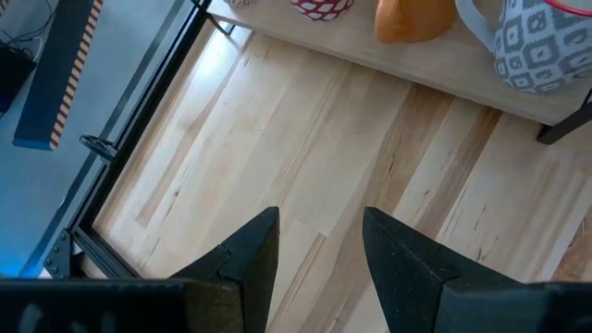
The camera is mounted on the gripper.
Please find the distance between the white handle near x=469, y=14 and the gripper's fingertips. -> Looks like 19.5 cm.
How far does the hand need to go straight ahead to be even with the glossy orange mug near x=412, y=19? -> Around 16.1 cm to go.
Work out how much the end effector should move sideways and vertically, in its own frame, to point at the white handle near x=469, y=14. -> Go 10.9 cm right and 8.6 cm up.
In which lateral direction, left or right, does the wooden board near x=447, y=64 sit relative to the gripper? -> Going by the photo, right.
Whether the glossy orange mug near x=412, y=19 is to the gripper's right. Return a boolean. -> True
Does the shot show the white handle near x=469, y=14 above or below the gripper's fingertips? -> The white handle near x=469, y=14 appears above the gripper's fingertips in the shot.
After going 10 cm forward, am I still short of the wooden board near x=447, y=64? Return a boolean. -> True
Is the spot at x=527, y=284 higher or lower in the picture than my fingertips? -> In the picture, the spot at x=527, y=284 appears lower than the fingertips.
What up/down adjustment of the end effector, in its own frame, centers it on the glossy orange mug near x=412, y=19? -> Move the gripper 8.6 cm up.
